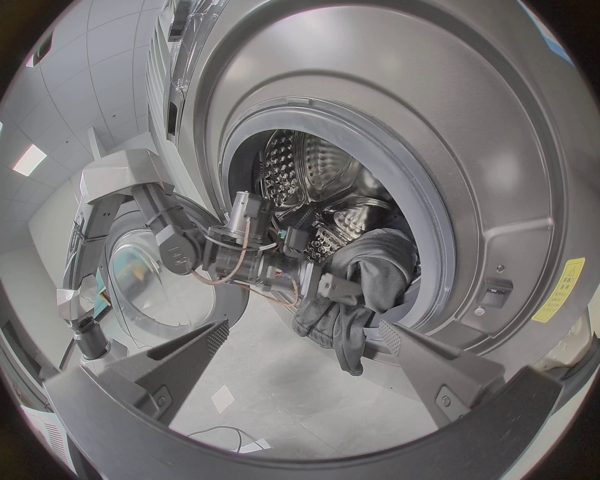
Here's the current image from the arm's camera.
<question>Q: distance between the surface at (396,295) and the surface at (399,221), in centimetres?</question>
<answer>They're about 27.7 centimetres apart.</answer>
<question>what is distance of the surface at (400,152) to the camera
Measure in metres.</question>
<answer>Close to 0.068 metres.</answer>
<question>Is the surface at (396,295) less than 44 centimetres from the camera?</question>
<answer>Yes</answer>
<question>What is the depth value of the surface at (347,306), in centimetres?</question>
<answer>Close to 24.7 centimetres.</answer>
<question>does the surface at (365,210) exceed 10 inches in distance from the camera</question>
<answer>Yes</answer>
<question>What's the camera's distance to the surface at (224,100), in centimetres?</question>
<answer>Close to 12.7 centimetres.</answer>
